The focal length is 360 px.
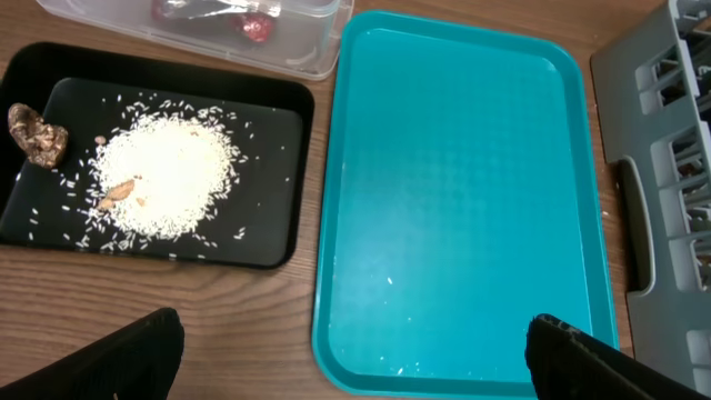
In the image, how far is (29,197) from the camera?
320 millimetres

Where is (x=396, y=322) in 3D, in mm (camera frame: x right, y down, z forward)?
(37, 115, 340)

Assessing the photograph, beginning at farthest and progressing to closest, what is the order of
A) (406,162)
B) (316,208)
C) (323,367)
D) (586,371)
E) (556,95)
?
(556,95)
(406,162)
(316,208)
(323,367)
(586,371)

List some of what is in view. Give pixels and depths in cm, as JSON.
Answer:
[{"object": "black tray", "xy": [267, 167], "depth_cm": 36.3}]

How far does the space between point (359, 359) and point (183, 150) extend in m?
0.259

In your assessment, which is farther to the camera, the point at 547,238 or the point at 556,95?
the point at 556,95

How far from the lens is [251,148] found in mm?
366

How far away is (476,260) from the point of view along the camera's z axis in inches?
14.57

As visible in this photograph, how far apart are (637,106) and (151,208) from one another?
527mm

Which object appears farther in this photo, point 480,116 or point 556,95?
point 556,95

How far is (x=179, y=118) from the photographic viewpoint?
362 mm

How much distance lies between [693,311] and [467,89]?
30.9 centimetres

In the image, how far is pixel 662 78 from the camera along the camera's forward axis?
15.12 inches

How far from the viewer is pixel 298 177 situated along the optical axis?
36.1 centimetres

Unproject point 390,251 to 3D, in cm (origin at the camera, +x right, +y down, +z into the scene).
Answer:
(3.4, 5.0, 35.8)

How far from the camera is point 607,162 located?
1.429ft

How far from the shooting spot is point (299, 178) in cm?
36.0

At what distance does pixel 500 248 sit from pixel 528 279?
0.042m
